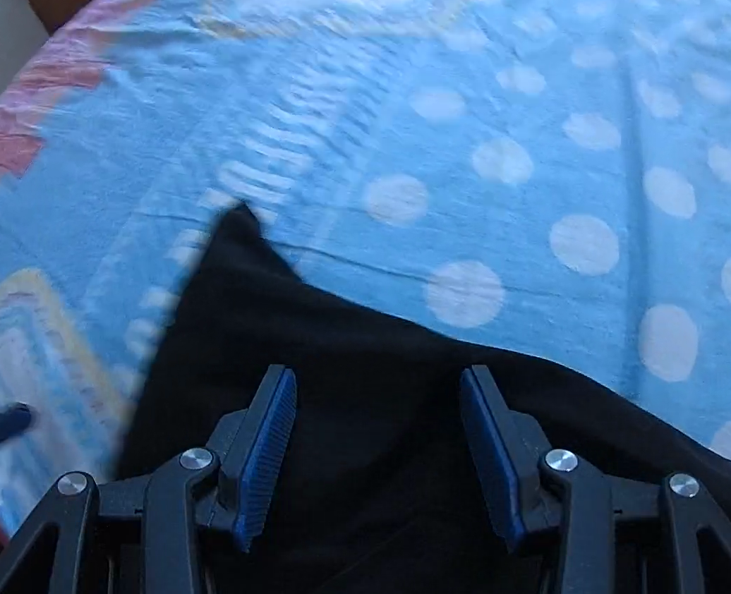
> Guess how far the pants at (370, 342) is from the lens. Use centimetres.
14.6 cm.
> Give the depth of the spot at pixel (213, 264) relative to the camera. Use centimetres.
19.5 cm.
> Which is nearest the camera out of the spot at pixel (299, 128) and the polka-dot blanket at (581, 130)?
The polka-dot blanket at (581, 130).
> Which is closest to the camera between the spot at pixel (544, 450) and the spot at pixel (246, 158)?
The spot at pixel (544, 450).
> Need depth of the spot at pixel (89, 276) from the camera. Use centimetres.
22.4 cm.
> Which is nearer to the camera, would you say: the spot at pixel (433, 276) or the spot at pixel (127, 57)?
The spot at pixel (433, 276).
> How far would I have to move to get from the polka-dot blanket at (581, 130) to the pants at (370, 342) in a straight line in centimetres?
14.7 cm.
> Give an estimate of the distance between the spot at pixel (127, 57) and the spot at pixel (544, 450). Use centimetres.
47.7 cm.
